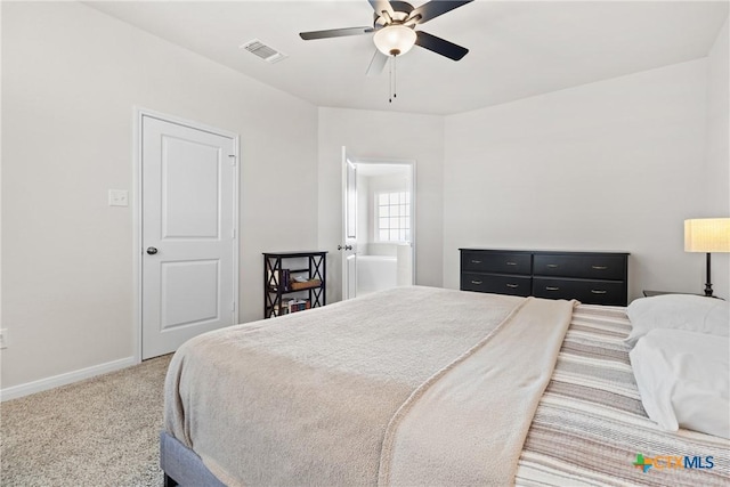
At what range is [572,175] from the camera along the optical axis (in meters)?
3.80

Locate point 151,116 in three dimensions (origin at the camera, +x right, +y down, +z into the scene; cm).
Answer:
(-169, -100, 281)

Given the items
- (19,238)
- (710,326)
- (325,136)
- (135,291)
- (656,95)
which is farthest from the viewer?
(325,136)

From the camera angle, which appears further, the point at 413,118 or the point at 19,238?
the point at 413,118

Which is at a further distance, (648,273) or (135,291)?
(648,273)

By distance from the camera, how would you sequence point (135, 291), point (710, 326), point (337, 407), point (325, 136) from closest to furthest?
point (337, 407) → point (710, 326) → point (135, 291) → point (325, 136)

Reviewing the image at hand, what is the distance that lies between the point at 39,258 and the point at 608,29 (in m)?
4.30

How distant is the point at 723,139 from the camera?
2.68 m

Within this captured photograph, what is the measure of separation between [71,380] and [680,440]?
10.3ft

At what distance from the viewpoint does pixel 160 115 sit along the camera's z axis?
2.87 metres

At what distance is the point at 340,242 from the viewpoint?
4410 mm

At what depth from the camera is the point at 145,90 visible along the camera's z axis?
2.78 meters

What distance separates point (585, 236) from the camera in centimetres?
372

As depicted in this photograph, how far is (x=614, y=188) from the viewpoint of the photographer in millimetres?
3578

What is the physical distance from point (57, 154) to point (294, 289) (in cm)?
215

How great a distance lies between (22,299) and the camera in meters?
2.20

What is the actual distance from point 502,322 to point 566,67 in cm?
296

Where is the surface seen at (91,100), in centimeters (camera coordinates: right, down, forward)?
(-190, -99, 249)

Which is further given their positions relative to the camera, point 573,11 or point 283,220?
point 283,220

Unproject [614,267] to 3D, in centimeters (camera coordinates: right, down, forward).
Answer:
(226, 22, 323)

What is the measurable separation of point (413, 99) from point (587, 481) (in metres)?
4.10

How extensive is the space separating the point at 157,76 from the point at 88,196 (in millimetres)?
1113

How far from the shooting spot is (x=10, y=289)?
7.06 ft
